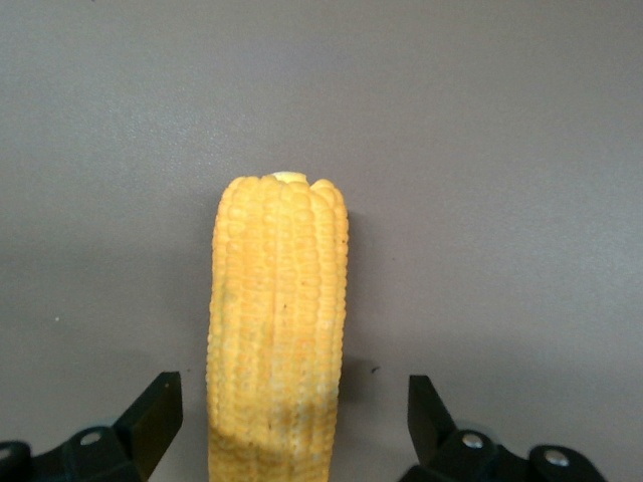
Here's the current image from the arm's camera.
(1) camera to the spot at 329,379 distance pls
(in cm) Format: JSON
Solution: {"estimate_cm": 13.8}
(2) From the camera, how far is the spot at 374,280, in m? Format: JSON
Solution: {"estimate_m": 0.175}
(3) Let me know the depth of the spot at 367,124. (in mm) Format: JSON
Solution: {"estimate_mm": 177}
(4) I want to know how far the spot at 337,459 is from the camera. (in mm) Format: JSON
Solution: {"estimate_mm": 173}
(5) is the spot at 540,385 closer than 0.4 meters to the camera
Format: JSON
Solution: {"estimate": true}
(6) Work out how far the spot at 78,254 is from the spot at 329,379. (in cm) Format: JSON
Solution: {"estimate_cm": 12.8}
